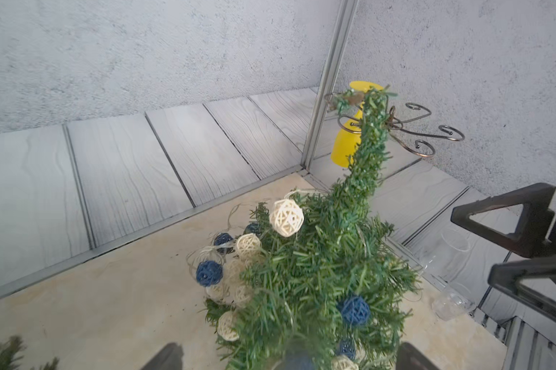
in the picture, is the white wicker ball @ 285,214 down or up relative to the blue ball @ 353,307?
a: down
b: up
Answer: b: up
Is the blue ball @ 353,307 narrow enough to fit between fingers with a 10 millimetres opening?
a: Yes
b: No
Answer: b: No
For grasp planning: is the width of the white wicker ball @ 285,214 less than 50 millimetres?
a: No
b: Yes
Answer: b: Yes
